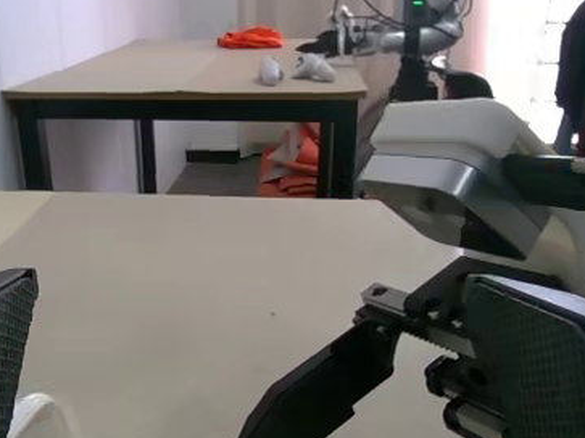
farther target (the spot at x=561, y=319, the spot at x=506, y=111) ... the spot at x=506, y=111
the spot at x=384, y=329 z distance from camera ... 23.3 centimeters
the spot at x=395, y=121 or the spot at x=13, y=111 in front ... the spot at x=395, y=121
